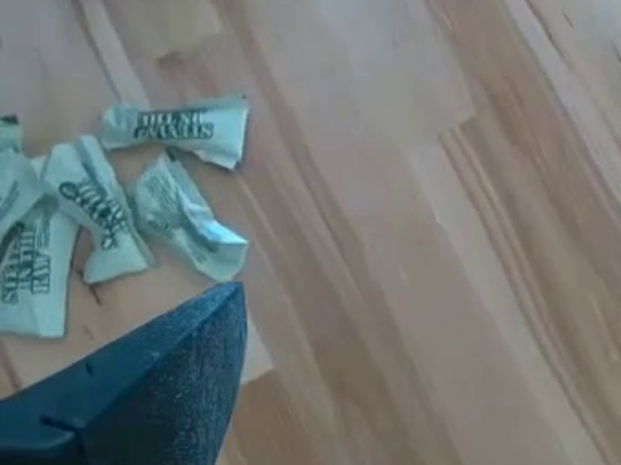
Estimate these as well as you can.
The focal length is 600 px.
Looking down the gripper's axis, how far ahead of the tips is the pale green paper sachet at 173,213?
Approximately 0.129 meters.

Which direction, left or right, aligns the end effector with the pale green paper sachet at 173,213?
Left, as far as I can tell.

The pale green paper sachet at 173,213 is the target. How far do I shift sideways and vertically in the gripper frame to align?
Shift 0.099 meters left and 0.033 meters down.

